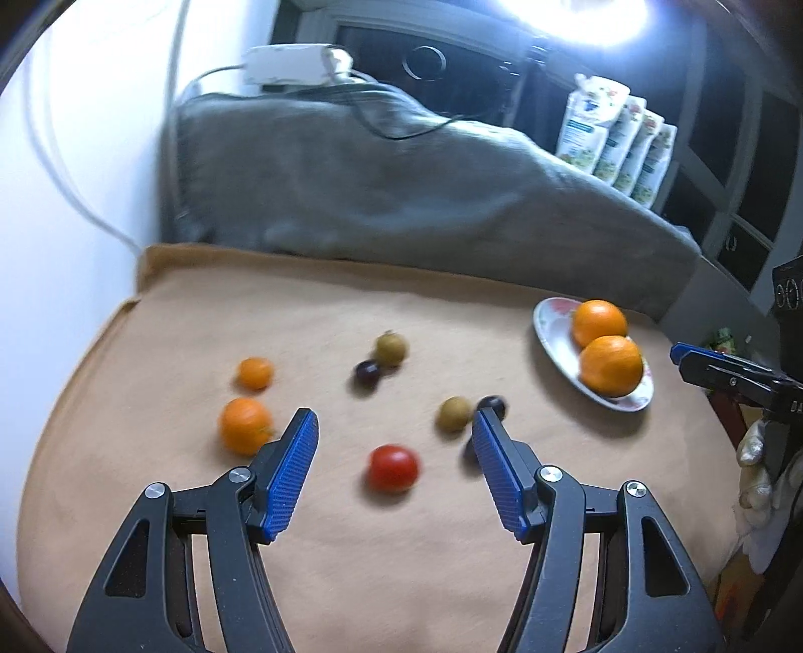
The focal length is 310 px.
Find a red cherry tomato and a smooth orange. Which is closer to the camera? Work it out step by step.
Red cherry tomato: pixel (391, 465), depth ≈ 17.2 cm
Smooth orange: pixel (612, 365), depth ≈ 23.7 cm
Compare the depths: 17.2 < 23.7
Closer: red cherry tomato
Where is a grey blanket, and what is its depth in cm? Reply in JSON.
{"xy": [277, 173], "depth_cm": 27.5}
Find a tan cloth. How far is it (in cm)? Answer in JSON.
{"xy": [425, 572], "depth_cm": 14.1}
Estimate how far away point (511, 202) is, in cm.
29.8
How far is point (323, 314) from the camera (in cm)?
29.1
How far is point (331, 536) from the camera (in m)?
0.150
